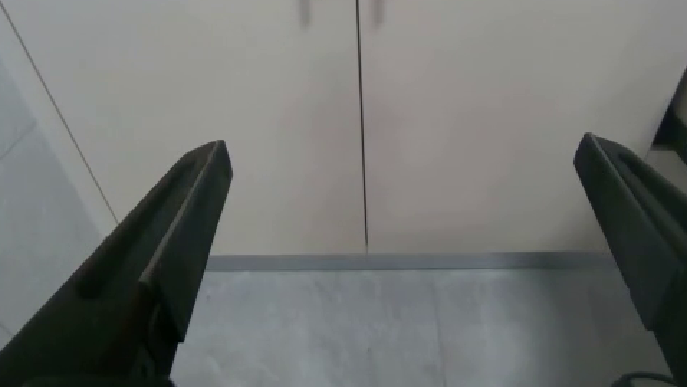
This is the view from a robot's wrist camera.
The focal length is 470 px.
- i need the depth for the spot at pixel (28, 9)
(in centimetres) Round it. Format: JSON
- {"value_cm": 54}
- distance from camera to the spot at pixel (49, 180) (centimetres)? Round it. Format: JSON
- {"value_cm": 69}
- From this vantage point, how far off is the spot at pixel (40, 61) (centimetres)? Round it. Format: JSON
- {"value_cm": 59}
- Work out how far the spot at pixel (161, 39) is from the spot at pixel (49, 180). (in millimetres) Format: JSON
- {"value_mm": 286}
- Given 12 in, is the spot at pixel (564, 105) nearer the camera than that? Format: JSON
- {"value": false}
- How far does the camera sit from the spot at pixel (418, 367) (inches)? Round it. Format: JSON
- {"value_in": 32}
